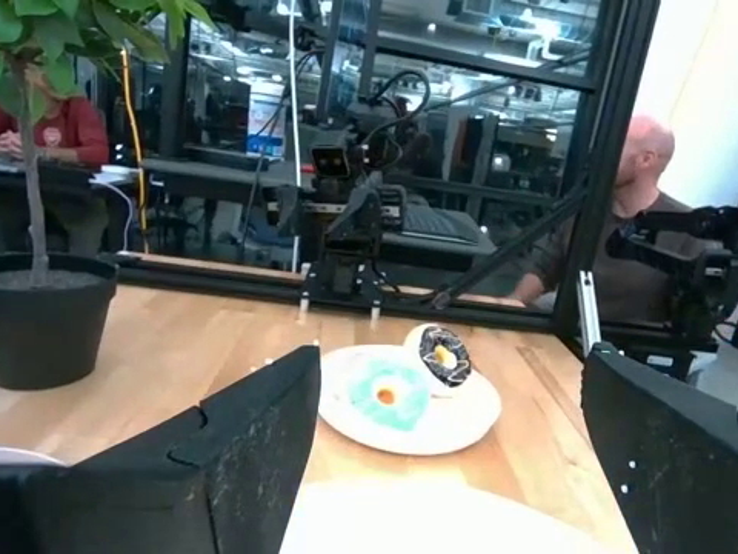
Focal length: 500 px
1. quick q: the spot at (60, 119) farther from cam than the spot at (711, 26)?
no
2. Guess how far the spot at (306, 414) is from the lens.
It's about 0.093 m away.
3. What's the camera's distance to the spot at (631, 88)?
Looks like 0.694 m.
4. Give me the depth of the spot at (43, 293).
Depth: 0.425 m.
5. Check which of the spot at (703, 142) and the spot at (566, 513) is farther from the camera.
The spot at (703, 142) is farther.
